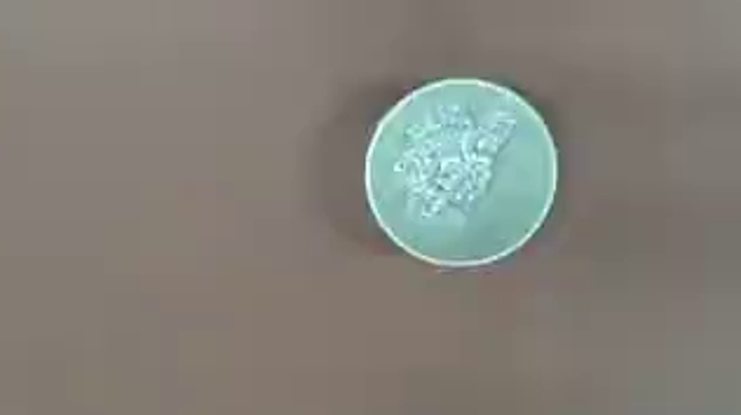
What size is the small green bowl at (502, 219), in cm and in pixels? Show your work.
True size ≈ 12.3 cm
Opposite edges: (366, 172), (556, 172)
Size in the image = 556 − 366 = 190 px
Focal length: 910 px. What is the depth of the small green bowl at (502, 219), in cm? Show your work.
Distance from the camera = focal length × true size ÷ size in the image = 910 × 12.3 ÷ 190 = 58.9 cm
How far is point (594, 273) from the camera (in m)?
0.637
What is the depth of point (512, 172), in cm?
58.0
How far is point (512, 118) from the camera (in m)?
0.579
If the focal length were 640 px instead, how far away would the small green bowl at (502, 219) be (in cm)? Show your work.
Distance from the camera = focal length × true size ÷ size in the image = 640 × 12.3 ÷ 190 = 41.4 cm
